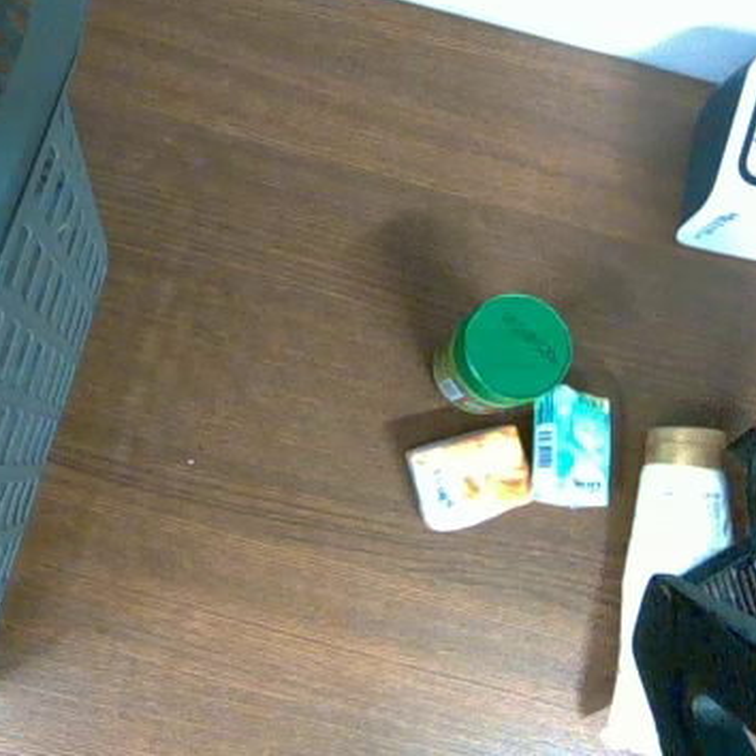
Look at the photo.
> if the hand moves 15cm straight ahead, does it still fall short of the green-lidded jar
Yes
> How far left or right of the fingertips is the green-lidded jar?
Right: 12.3cm
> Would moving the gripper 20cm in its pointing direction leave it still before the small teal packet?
Yes
